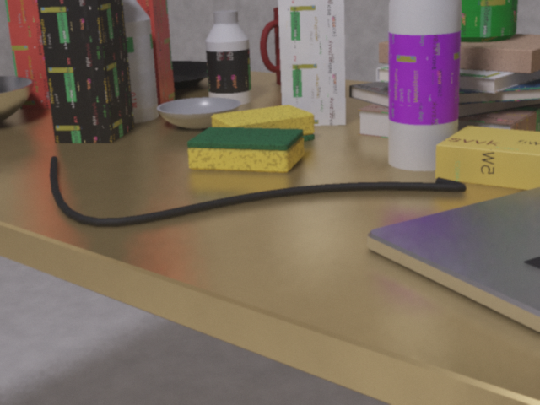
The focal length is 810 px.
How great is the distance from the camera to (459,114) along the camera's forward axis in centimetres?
76.5

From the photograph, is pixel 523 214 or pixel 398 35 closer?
pixel 523 214

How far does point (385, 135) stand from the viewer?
814mm

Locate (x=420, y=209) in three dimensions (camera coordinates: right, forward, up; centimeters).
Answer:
(11.1, 59.6, -0.5)

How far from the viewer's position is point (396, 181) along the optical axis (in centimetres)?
66.6

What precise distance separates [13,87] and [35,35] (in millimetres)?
69

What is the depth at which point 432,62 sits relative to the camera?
0.664 m

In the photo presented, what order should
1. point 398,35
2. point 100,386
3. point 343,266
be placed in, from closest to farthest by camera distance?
1. point 343,266
2. point 398,35
3. point 100,386

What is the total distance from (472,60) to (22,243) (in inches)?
18.15

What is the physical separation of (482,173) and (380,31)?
2827 mm

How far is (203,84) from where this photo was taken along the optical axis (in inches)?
45.78

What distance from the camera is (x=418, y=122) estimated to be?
68.1 centimetres

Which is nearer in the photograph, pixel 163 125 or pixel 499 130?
pixel 499 130

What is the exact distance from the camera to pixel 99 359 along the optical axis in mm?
1840

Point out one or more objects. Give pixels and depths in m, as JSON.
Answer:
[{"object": "bottle", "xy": [228, 58], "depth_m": 0.988}, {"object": "bowl", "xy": [197, 107], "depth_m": 0.941}]

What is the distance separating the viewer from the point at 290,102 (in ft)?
2.851

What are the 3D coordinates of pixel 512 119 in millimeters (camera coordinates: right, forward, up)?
(225, 749, 77)

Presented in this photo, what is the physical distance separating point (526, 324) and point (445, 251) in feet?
0.278
